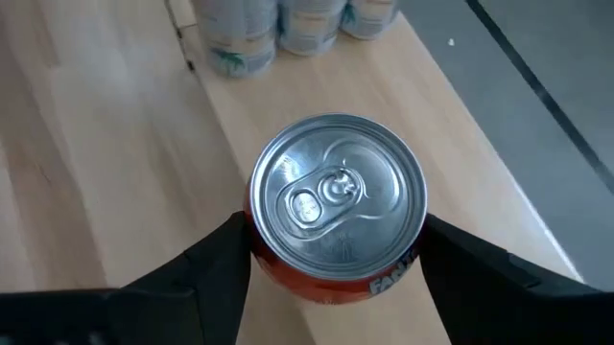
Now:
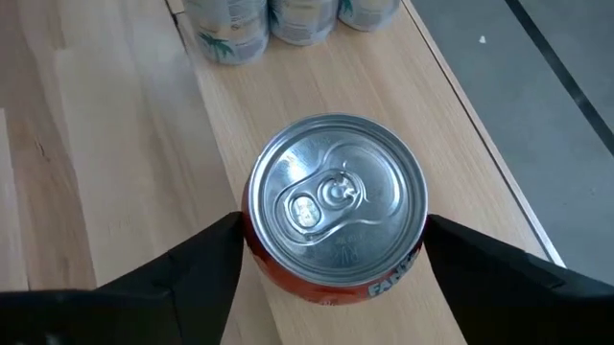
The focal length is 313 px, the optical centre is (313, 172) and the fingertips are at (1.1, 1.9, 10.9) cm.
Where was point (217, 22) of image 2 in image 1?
[231, 36]
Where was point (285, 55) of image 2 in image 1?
[292, 65]
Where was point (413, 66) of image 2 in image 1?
[413, 71]
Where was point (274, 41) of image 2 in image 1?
[281, 53]
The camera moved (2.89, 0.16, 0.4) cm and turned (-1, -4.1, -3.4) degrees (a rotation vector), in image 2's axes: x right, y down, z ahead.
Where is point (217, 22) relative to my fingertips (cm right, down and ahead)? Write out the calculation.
In image 1: (231, 36)
Lens distortion: small
With the camera's turn undone = (231, 36) rotated by (1, 4.1, 3.4) degrees = (262, 28)
Parallax in x = 262 - 217 = 45 px
Pixels from centre = 262 - 313 = -51 px
Depth = (focal length * move right - pixels from centre * move ahead) / parallax = (313 * 2.89 - (-51) * 0.4) / 45 = (904.57 - (-20.4)) / 45 = 924.97 / 45 = 20.6 cm
Right of the camera ~ -6.4 cm
Down from the camera ~ -10.0 cm
Offset = (right, down, depth) - fingertips = (-6.4, -10.0, 20.6) - (1.1, 1.9, 10.9) = (-7.5, -11.9, 9.7) cm
Between the fingers? no
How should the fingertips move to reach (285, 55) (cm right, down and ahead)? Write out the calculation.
In image 1: (292, 65)
Lens distortion: small
With the camera's turn undone = (292, 65) rotated by (1, 4.1, 3.4) degrees = (321, 59)
Parallax in x = 321 - 285 = 36 px
Pixels from centre = 321 - 313 = 8 px
Depth = (focal length * move right - pixels from centre * move ahead) / parallax = (313 * 2.89 - 8 * 0.4) / 36 = (904.57 - 3.2) / 36 = 901.37 / 36 = 25.0 cm
Right of the camera = (x - centre x) * depth / focal length = (285 - 313) * 25.0 / 313 = -2.2 cm
Down from the camera = (y - centre y) * depth / focal length = (55 - 172) * 25.0 / 313 = -9.3 cm
Offset = (right, down, depth) - fingertips = (-2.2, -9.3, 25.0) - (1.1, 1.9, 10.9) = (-3.3, -11.2, 14.1) cm
Between the fingers? no
